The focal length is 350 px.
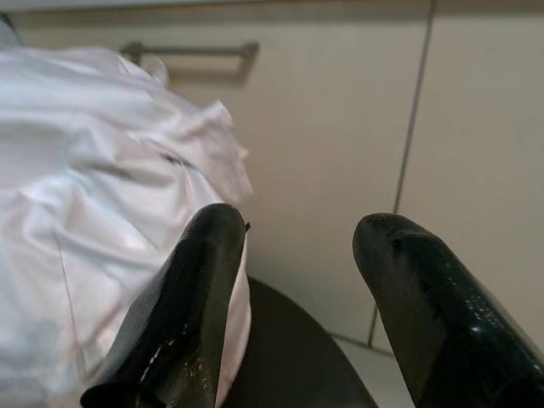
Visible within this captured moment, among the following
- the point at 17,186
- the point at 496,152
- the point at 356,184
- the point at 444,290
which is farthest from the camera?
the point at 356,184

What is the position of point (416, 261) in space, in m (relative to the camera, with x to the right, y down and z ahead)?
(0.029, 0.012, 0.069)

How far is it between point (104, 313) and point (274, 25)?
31.5 cm

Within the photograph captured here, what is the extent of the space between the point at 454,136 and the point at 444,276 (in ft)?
1.138

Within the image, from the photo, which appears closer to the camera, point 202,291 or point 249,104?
point 202,291

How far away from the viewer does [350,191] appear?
1.501ft

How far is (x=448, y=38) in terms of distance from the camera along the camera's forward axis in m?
0.312

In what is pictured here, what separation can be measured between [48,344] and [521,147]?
0.427m

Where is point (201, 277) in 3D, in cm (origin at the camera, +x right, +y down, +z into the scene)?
(-1.4, 1.5, 6.6)

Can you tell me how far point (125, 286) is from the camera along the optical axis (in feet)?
0.749

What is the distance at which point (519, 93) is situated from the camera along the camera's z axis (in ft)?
1.033

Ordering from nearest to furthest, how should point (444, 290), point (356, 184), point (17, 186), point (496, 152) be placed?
point (444, 290)
point (17, 186)
point (496, 152)
point (356, 184)

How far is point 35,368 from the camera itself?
0.647 ft

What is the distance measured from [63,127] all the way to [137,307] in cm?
18.6

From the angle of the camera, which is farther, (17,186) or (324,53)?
(324,53)

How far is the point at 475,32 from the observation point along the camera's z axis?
0.991 feet

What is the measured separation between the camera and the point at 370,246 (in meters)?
0.092

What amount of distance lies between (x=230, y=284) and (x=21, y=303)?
0.174 m

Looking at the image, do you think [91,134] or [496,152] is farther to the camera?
[496,152]

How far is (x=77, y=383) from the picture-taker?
21.6 cm

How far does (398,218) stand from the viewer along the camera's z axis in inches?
3.53

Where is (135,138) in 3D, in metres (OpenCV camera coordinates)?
(-0.093, -0.042, 0.236)

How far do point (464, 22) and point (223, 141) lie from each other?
0.236 meters
